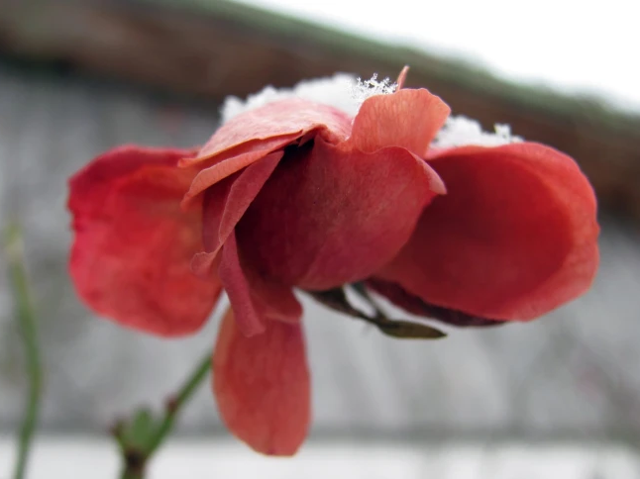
1. More than 11 millimeters wide: is that true of the drooping petal at (503, 235)? Return JSON.
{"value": true}
2. Actual length of the red flower at (326, 236), please. (Unit: mm) A rough figure will do. Return JSON.
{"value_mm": 67}
